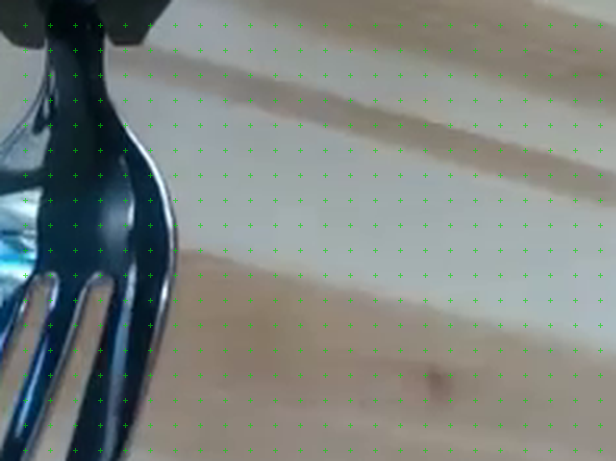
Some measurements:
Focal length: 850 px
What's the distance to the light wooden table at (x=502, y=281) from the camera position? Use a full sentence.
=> The scene depth at the light wooden table at (x=502, y=281) is 17.0cm.
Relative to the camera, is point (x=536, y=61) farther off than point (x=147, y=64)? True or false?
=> True
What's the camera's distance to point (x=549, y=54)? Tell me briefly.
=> Along the camera's viewing axis, point (x=549, y=54) is 19.6cm out.
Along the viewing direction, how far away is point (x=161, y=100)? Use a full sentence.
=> From where the picture was taken, point (x=161, y=100) is about 16.5cm away.
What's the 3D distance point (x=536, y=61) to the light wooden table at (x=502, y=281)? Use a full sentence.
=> In the real scene, point (x=536, y=61) and the light wooden table at (x=502, y=281) are separated by 5.5cm, point to point.
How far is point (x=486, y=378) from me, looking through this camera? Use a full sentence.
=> Relative to the camera, point (x=486, y=378) sits at a depth of 16.1cm.
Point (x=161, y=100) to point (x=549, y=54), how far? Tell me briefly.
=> The Euclidean distance from point (x=161, y=100) to point (x=549, y=54) measures 9.0cm.
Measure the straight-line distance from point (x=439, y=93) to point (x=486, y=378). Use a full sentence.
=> The vector from point (x=439, y=93) to point (x=486, y=378) has a length of 6.0cm.
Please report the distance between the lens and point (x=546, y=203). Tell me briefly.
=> Measured from the camera, point (x=546, y=203) is 18.0cm away.
